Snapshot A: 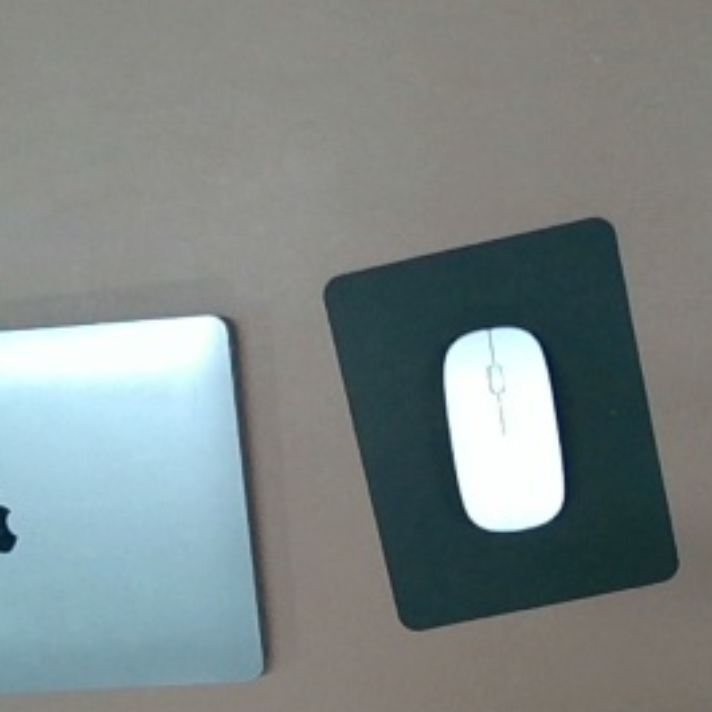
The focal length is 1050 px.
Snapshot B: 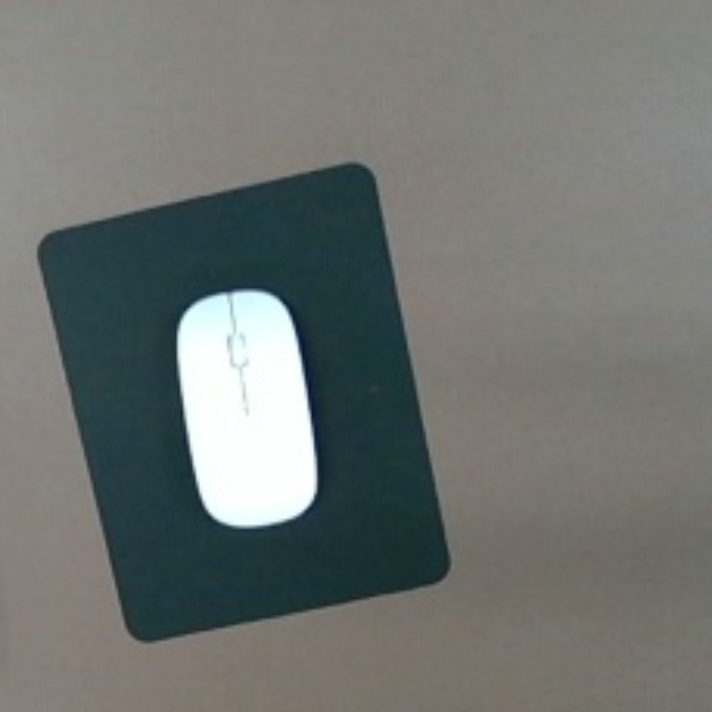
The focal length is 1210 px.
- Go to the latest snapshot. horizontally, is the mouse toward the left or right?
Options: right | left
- left
